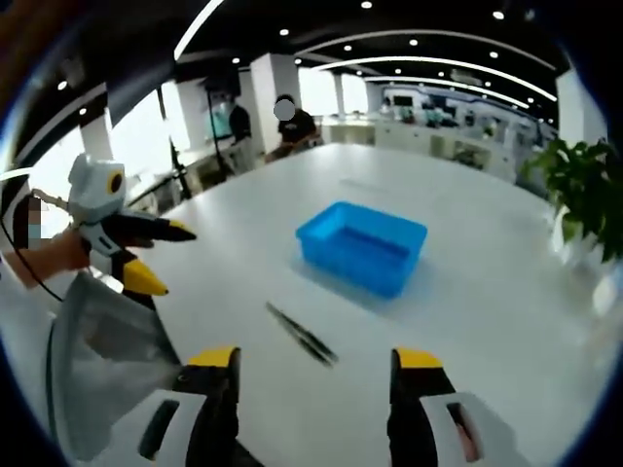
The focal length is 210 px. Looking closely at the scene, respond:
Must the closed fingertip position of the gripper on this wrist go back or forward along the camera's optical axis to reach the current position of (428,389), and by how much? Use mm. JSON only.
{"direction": "back", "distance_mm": 69}

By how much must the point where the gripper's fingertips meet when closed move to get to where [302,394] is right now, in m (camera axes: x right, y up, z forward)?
(-0.016, -0.086, 0.043)

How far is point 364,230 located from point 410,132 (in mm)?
2395

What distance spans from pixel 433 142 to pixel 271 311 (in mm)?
2691

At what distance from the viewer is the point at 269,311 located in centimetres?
25.8

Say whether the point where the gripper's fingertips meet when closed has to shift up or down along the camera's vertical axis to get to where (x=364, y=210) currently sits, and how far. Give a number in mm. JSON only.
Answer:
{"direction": "up", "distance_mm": 125}

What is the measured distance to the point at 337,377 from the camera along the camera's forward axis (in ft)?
0.594

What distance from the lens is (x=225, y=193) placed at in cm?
65.3

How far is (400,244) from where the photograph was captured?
0.321 m

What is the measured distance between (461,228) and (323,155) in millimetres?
735

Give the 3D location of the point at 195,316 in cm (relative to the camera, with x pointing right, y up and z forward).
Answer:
(-17.5, -10.1, 25.5)

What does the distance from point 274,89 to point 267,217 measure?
11.965 feet

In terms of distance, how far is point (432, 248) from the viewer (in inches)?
12.61

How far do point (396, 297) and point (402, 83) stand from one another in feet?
18.578

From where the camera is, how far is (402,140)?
7.023 ft

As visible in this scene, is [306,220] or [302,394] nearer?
[302,394]

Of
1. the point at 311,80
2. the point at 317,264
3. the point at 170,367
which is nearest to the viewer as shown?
the point at 170,367

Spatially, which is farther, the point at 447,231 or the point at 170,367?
the point at 447,231

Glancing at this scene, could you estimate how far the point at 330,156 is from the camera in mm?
888

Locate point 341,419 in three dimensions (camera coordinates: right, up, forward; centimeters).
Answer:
(2.5, -16.3, 14.4)

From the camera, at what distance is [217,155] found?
1.680 m

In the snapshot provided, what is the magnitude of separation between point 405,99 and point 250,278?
16.916 feet

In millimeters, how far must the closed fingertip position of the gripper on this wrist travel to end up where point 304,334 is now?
110

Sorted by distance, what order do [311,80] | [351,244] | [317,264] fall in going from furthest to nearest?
[311,80] → [351,244] → [317,264]

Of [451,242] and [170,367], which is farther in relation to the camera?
[451,242]

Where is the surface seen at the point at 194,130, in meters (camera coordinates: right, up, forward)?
(-2.370, 2.309, 3.087)

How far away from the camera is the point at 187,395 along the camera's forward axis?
48mm
